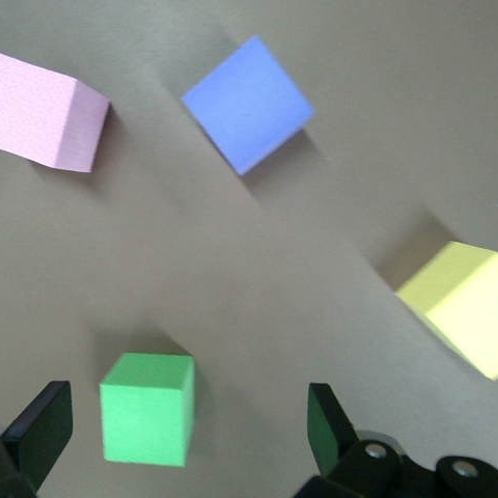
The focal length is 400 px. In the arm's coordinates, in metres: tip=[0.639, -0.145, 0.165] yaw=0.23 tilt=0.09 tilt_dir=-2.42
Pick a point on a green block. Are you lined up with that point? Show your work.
Green block: pixel (147, 409)
Spot straight below the gripper: (218, 301)
Offset right in the picture ≈ -0.048 m
Offset up in the picture ≈ -0.066 m
Picture right, in the arm's axes = (cos(yaw), sin(yaw)) = (cos(0.23), sin(0.23)) = (0.974, 0.228)
Picture up, in the arm's axes = (-sin(yaw), cos(yaw)) = (-0.228, 0.974)
Move = offset right × picture right + offset up × picture up = -0.048 × (0.974, 0.228) + (-0.066) × (-0.228, 0.974) = (-0.032, -0.075) m
Target = tip + move = (0.639, -0.145) + (-0.032, -0.075) = (0.607, -0.220) m
Length of the move = √((-0.032)² + (-0.075)²) = 0.082 m
Lined up (within 0.02 m)? 0.082 ≥ 0.02, so no
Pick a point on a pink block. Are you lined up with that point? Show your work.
Pink block: pixel (39, 114)
Spot straight below the gripper: (218, 301)
Offset right in the picture ≈ -0.111 m
Offset up in the picture ≈ 0.142 m
Picture right, in the arm's axes = (cos(yaw), sin(yaw)) = (cos(0.23), sin(0.23)) = (0.974, 0.228)
Picture up, in the arm's axes = (-sin(yaw), cos(yaw)) = (-0.228, 0.974)
Move = offset right × picture right + offset up × picture up = -0.111 × (0.974, 0.228) + 0.142 × (-0.228, 0.974) = (-0.140, 0.113) m
Target = tip + move = (0.639, -0.145) + (-0.140, 0.113) = (0.499, -0.032) m
Length of the move = √((-0.140)² + 0.113²) = 0.180 m
Lined up (within 0.02 m)? 0.180 ≥ 0.02, so no
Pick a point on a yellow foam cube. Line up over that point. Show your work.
Yellow foam cube: pixel (473, 298)
Spot straight below the gripper: (218, 301)
Offset right in the picture ≈ 0.169 m
Offset up in the picture ≈ 0.018 m
Picture right, in the arm's axes = (cos(yaw), sin(yaw)) = (cos(0.23), sin(0.23)) = (0.974, 0.228)
Picture up, in the arm's axes = (-sin(yaw), cos(yaw)) = (-0.228, 0.974)
Move = offset right × picture right + offset up × picture up = 0.169 × (0.974, 0.228) + 0.018 × (-0.228, 0.974) = (0.161, 0.056) m
Target = tip + move = (0.639, -0.145) + (0.161, 0.056) = (0.800, -0.089) m
Length of the move = √(0.161² + 0.056²) = 0.170 m
Lined up before the move (within 0.02 m)? 0.170 ≥ 0.02, so no
